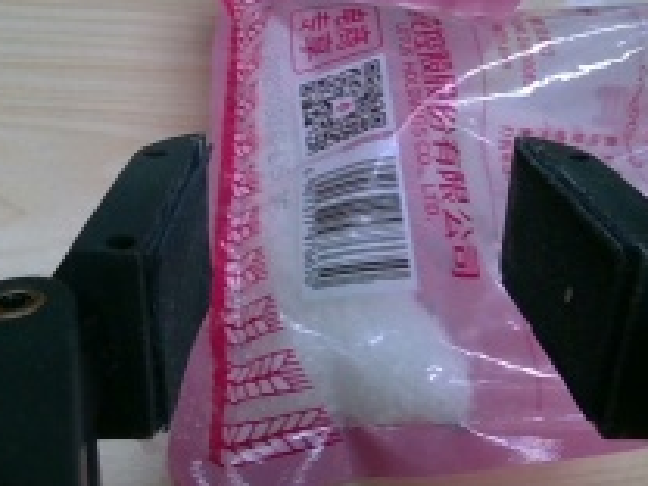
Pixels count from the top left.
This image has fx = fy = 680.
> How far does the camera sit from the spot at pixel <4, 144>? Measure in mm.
171
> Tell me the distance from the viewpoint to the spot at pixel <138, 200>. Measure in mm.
85
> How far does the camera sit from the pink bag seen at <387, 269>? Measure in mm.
141
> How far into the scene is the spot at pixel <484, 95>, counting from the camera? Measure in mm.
157
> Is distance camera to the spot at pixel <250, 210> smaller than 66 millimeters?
No.
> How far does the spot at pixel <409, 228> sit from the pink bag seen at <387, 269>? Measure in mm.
10
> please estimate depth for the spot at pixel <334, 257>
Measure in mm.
142
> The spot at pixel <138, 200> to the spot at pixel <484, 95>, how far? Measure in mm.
99
